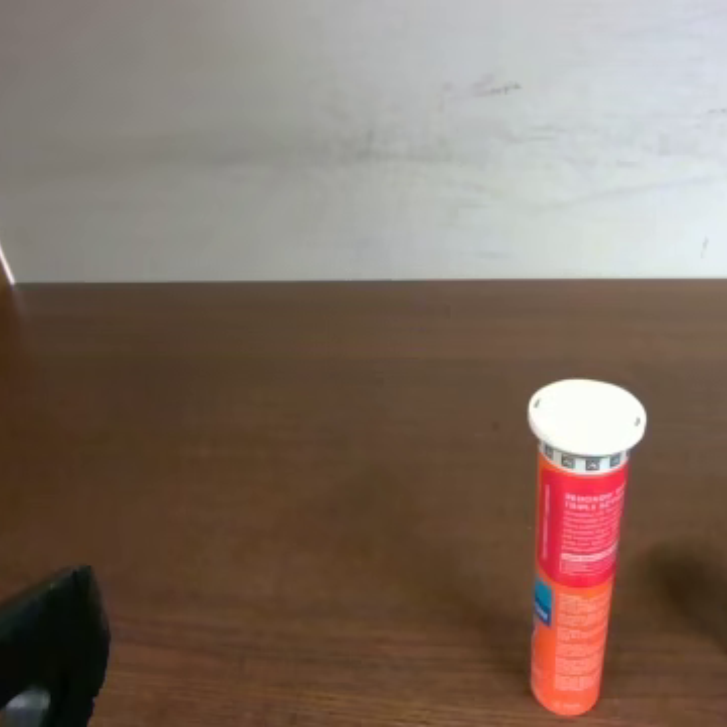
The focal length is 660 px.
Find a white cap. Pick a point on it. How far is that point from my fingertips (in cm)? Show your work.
Where the fingertips would meet: pixel (422, 597), depth: about 9.5 cm
White cap: pixel (584, 414), depth: about 18.8 cm
Ahead = object depth - fingertip depth = 18.8 - 9.5 = 9.3 cm
Right of the fingertips: about 4.5 cm
Down from the fingertips: about -1.9 cm
Total distance = sqrt(ahead^2 + right^2 + down^2) = sqrt(9.3^2 + 4.5^2 + (-1.9)^2) = 10.5 cm
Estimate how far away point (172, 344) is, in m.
0.557
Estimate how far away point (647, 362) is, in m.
0.482
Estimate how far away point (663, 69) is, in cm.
51.9
